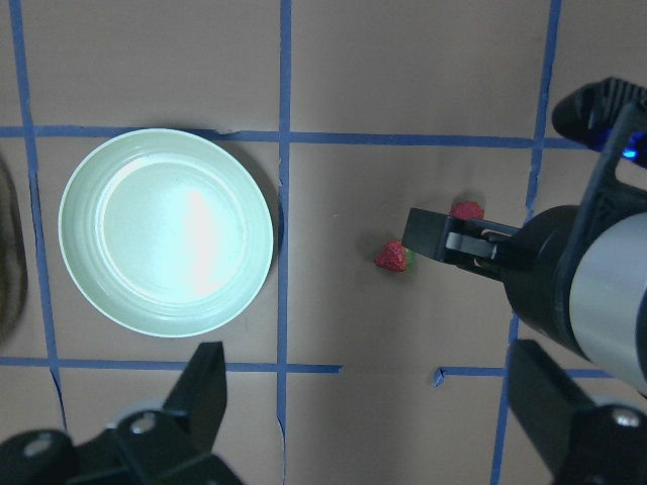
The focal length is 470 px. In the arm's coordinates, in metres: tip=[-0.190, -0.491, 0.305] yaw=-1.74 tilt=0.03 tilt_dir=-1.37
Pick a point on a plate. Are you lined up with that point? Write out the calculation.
Plate: at (167, 234)
Where the gripper would land: (342, 219)
Offset right in the picture ≈ -0.167 m
Offset up in the picture ≈ -0.010 m
Picture right, in the arm's axes = (cos(yaw), sin(yaw)) = (cos(-1.74), sin(-1.74)) = (-0.168, -0.986)
Picture up, in the arm's axes = (-sin(yaw), cos(yaw)) = (0.986, -0.168)
Move = offset right * picture right + offset up * picture up = -0.167 * (-0.168, -0.986) + (-0.010) * (0.986, -0.168) = (0.018, 0.166) m
Target = tip + move = (-0.190, -0.491) + (0.018, 0.166) = (-0.172, -0.325) m
Distance to move = sqrt(0.018^2 + 0.166^2) = 0.167 m
Lined up (within 0.02 m)? 0.167 >= 0.02, so no
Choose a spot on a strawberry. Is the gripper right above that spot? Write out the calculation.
Strawberry: at (394, 258)
Where the gripper would land: (342, 219)
Offset right in the picture ≈ 0.047 m
Offset up in the picture ≈ -0.033 m
Picture right, in the arm's axes = (cos(yaw), sin(yaw)) = (cos(-1.74), sin(-1.74)) = (-0.168, -0.986)
Picture up, in the arm's axes = (-sin(yaw), cos(yaw)) = (0.986, -0.168)
Move = offset right * picture right + offset up * picture up = 0.047 * (-0.168, -0.986) + (-0.033) * (0.986, -0.168) = (-0.040, -0.041) m
Target = tip + move = (-0.190, -0.491) + (-0.040, -0.041) = (-0.230, -0.532) m
Distance to move = sqrt((-0.040)^2 + (-0.041)^2) = 0.057 m
Lined up (within 0.02 m)? 0.057 >= 0.02, so no
